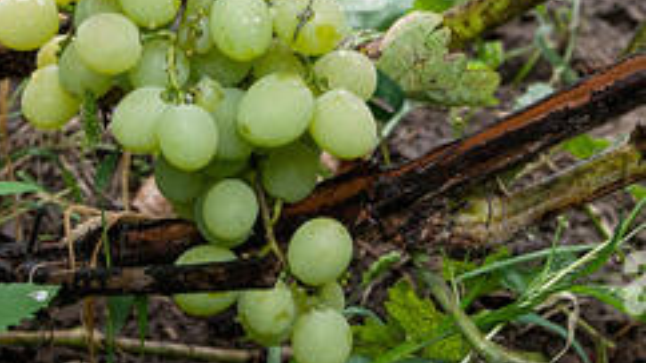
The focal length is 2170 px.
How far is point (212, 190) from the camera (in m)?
0.747
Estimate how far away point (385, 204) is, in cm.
78.1
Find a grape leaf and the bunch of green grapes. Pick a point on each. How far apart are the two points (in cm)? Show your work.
Grape leaf: at (433, 65), depth ≈ 79.2 cm
Bunch of green grapes: at (201, 81), depth ≈ 74.3 cm
Difference in the image plane ≈ 8.4 cm
Depth difference = 79.2 - 74.3 = 4.9 cm
Distance = √(difference in the image plane² + depth difference²) = √(8.4² + 4.9²) = 9.7 cm
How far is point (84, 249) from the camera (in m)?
0.812
